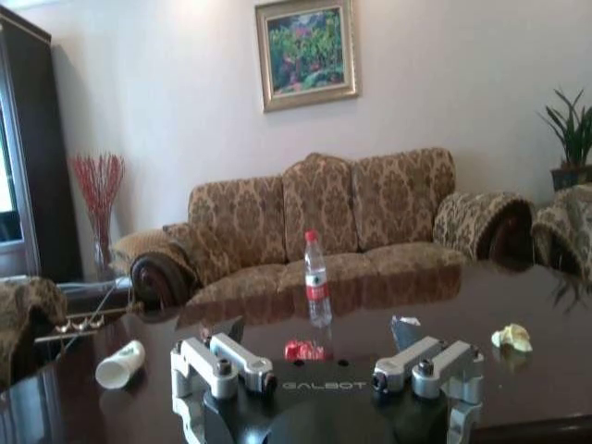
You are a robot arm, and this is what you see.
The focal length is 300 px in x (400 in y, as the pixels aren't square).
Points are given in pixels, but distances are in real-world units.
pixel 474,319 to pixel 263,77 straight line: 2.24 meters.
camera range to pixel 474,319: 0.77 meters.
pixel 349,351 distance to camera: 0.71 meters.
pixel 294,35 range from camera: 2.52 meters.
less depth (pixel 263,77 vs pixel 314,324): Pixel 314,324.
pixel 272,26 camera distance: 2.51 meters.
